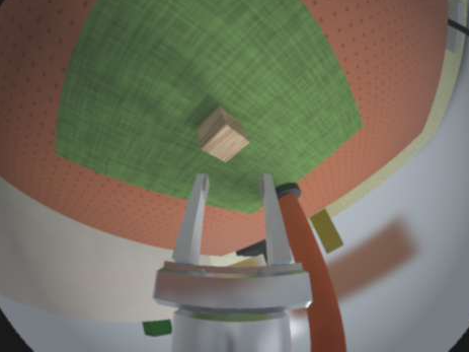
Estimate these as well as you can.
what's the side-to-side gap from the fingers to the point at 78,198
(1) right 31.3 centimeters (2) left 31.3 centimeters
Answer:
(2) left 31.3 centimeters
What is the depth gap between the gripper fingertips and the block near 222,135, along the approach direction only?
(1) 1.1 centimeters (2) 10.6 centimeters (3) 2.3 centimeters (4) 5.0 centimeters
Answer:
(4) 5.0 centimeters
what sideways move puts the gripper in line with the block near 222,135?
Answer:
left 1.3 centimeters
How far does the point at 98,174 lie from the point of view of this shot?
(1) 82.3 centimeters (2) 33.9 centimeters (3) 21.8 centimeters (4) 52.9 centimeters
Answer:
(3) 21.8 centimeters
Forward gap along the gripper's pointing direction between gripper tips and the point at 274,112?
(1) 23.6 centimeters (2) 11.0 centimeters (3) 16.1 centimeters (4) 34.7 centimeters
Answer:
(2) 11.0 centimeters
